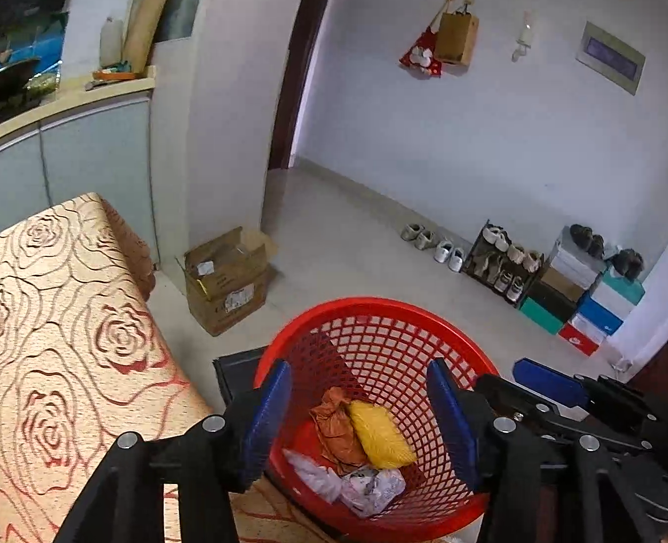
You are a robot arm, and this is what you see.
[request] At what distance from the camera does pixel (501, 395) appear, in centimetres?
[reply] 13.2 centimetres.
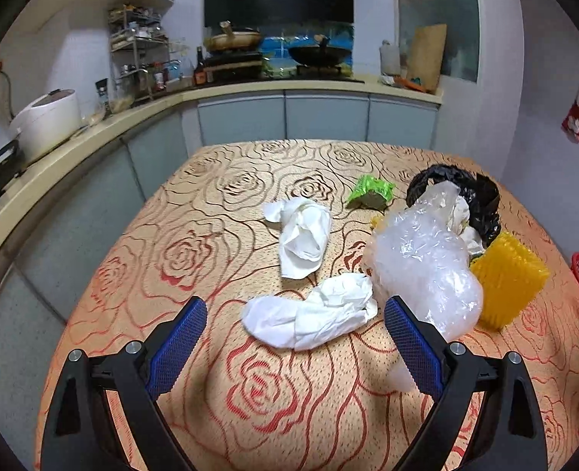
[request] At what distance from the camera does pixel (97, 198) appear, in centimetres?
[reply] 38.2 centimetres.
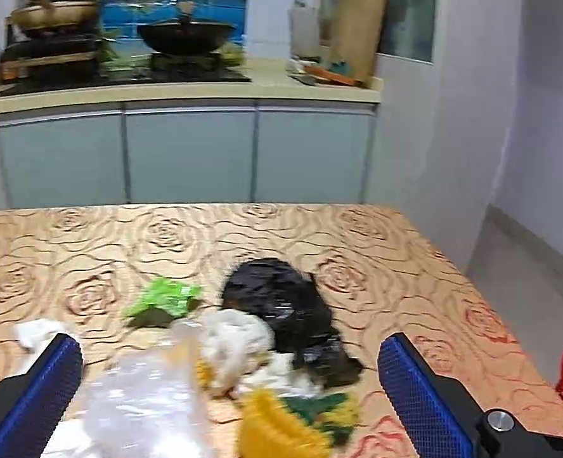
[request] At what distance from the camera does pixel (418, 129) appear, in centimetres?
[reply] 99.2 centimetres.
